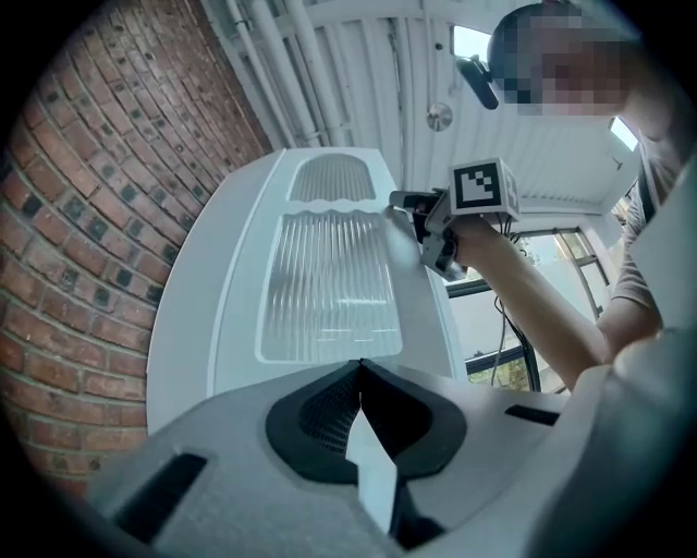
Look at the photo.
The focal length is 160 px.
point x=450, y=247 depth value (inches) ... 8.4
foreground pick, point x=378, y=134 vs point x=232, y=173 ... point x=232, y=173
point x=476, y=156 distance to camera (inches) ... 48.3
point x=276, y=199 distance from lens (inches) ... 11.8
